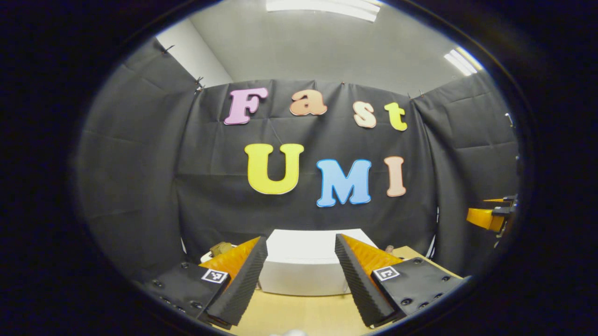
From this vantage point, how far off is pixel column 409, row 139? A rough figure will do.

1.00 m.

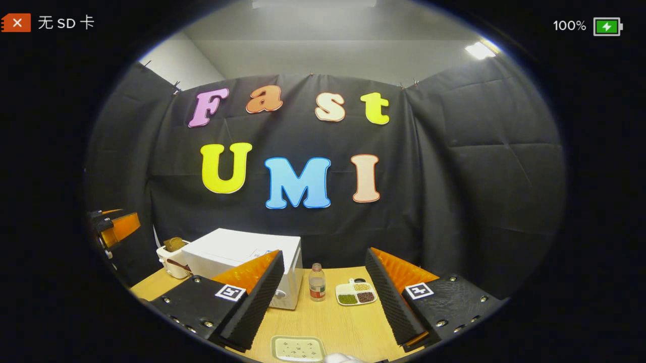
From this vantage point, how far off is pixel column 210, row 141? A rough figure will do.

0.73 m.

